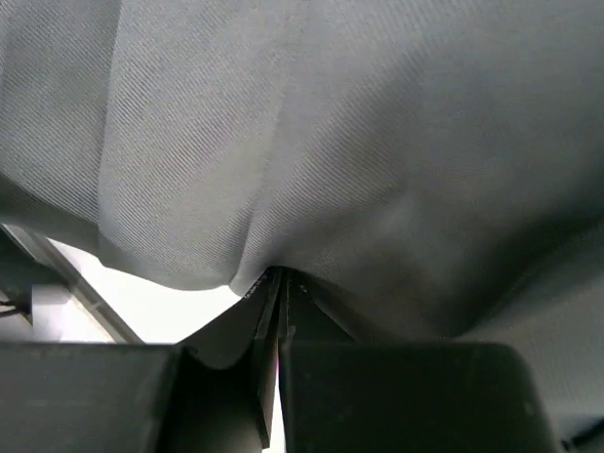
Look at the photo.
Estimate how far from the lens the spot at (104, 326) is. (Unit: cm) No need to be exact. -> 33 centimetres
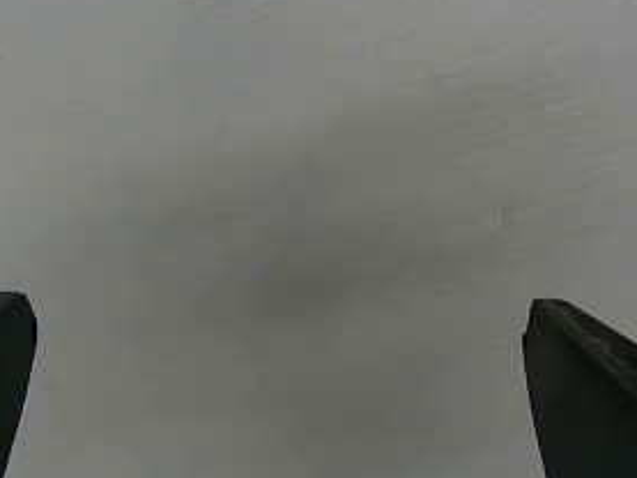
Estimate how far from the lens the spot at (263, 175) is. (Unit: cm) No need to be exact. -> 29 centimetres
